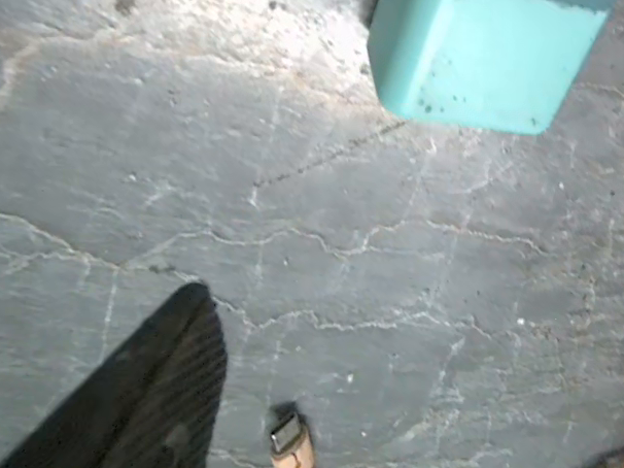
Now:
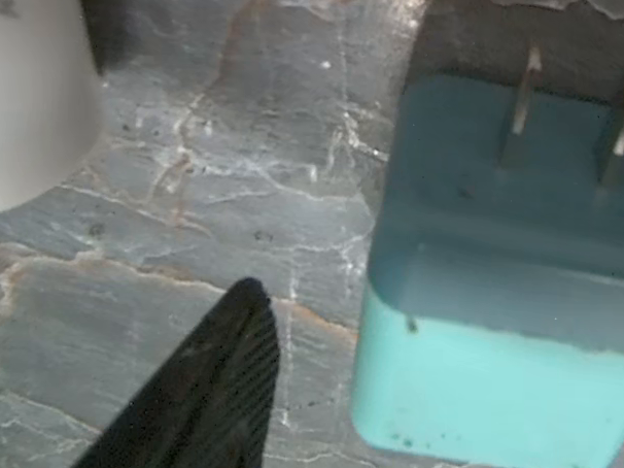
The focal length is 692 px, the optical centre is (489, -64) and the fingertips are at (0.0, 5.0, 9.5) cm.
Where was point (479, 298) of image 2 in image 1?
out of view
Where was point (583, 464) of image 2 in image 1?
[538, 118]
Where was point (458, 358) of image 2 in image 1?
[484, 18]
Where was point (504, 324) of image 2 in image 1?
out of view
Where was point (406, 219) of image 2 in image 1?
out of view
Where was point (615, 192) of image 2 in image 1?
out of view
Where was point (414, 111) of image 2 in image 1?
out of view
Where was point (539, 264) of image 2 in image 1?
out of view
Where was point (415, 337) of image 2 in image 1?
[460, 1]
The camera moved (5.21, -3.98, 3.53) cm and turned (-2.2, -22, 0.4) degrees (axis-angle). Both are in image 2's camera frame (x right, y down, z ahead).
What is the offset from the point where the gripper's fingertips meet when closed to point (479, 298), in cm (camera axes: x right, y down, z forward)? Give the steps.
Match in image 1: out of view, so can't triangulate
Depth ≈ 8.1 cm
Right of the camera ≈ -0.1 cm
Down from the camera ≈ 4.0 cm
From the fingertips = (right, down, depth) − fingertips = (-0.1, 4.0, 8.1) − (0.0, 5.0, 9.5) = (-0.1, -1.0, -1.4) cm
If I closed now, would that point be between the fingertips? maybe
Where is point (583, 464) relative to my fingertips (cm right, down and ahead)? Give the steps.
Match in image 1: (538, 118)
Lens distortion: small
Without the rotation = (538, 118) rotated by (2.2, 22, -0.4) degrees = (827, 106)
Disparity in y = 106 − 464 = -358 px
Pixels from centre = 106 − (-64) = 170 px
Depth = (focal length × move down − pixels from centre × move ahead) / disparity = (692 × (-3.98) − 170 × 3.53) / (-358) = (-2754.16 − 600.1) / (-358) = -3354.26 / (-358) = 9.4 cm
Right of the camera ≈ 1.3 cm
Down from the camera ≈ 6.7 cm
From the fingertips = (right, down, depth) − fingertips = (1.3, 6.7, 9.4) − (0.0, 5.0, 9.5) = (1.3, 1.7, -0.1) cm
If I closed now, would that point be between the fingertips? maybe
